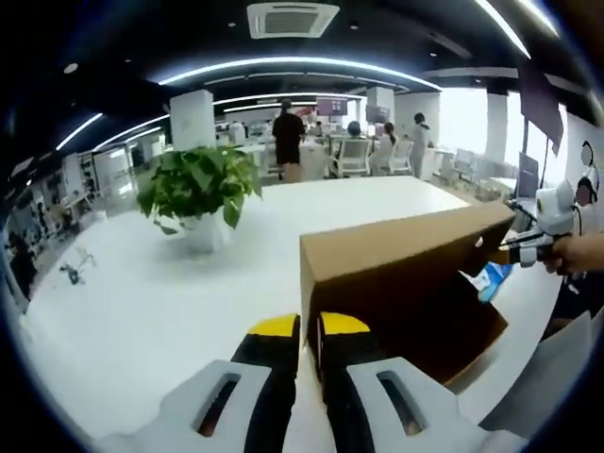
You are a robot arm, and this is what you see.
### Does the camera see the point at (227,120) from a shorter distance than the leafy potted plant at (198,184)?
no

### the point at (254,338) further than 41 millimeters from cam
yes

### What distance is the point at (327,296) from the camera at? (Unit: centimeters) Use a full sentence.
From the viewpoint of this photo, the point at (327,296) is 12.3 centimeters away.

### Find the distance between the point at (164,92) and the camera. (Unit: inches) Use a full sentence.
In camera coordinates, the point at (164,92) has a depth of 127.4 inches.

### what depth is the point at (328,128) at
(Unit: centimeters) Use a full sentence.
The point at (328,128) has a depth from the camera of 325.8 centimeters.

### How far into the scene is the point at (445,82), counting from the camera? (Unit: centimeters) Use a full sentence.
In this image, the depth of the point at (445,82) is roughly 331.0 centimeters.

